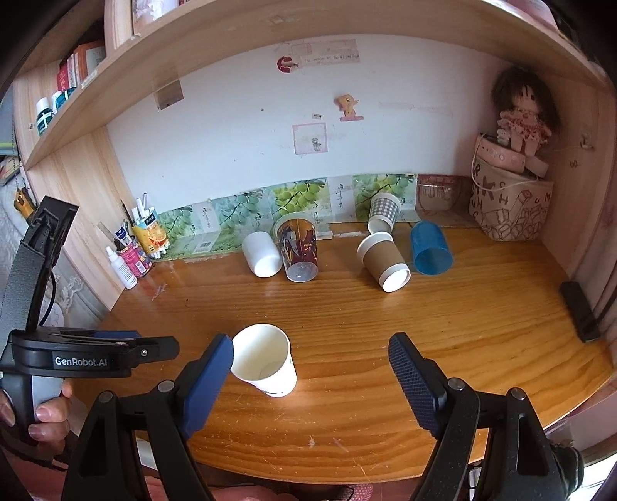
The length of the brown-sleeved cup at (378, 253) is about 101 mm.
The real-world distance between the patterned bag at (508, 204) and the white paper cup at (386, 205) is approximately 284 mm.
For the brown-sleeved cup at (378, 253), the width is 59 mm.
